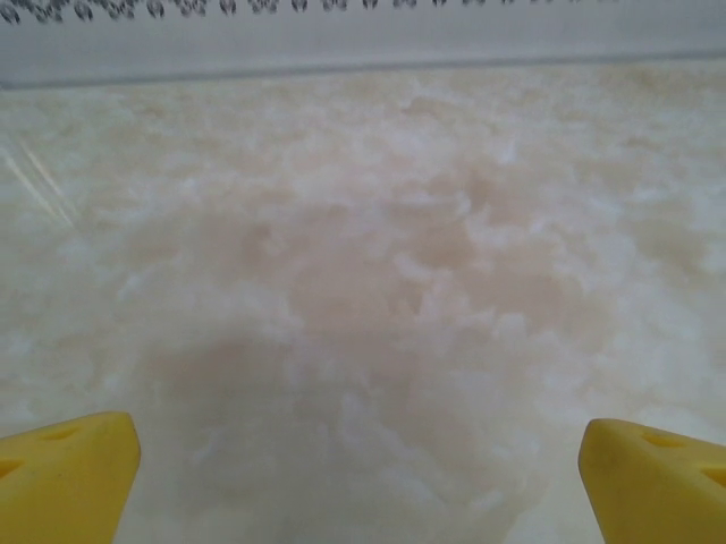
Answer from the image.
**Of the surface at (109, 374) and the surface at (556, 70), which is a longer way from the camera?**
the surface at (556, 70)

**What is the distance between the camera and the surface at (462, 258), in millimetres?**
255 mm

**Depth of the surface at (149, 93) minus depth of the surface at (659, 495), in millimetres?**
298 mm

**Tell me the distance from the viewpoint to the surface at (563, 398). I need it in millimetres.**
203 mm

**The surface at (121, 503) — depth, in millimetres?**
91 mm

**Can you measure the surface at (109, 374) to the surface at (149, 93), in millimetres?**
259 mm

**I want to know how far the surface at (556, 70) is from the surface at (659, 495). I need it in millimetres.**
394 mm

